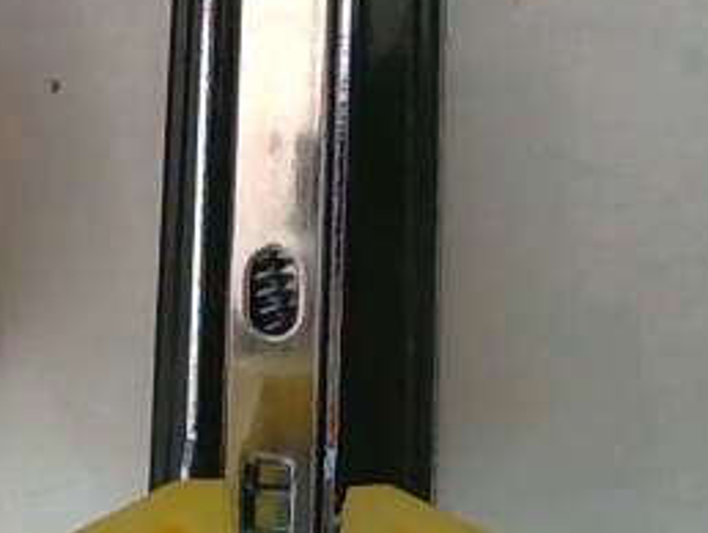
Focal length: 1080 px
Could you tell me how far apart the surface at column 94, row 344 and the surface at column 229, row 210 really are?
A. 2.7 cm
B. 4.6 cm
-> B.
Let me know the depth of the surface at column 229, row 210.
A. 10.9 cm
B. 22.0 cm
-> A.
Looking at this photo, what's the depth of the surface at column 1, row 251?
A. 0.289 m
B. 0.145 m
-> B.
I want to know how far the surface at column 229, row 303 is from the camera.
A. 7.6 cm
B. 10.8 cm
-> B.
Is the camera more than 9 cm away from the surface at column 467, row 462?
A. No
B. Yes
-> B.
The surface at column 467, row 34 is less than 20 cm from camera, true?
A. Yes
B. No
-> A.
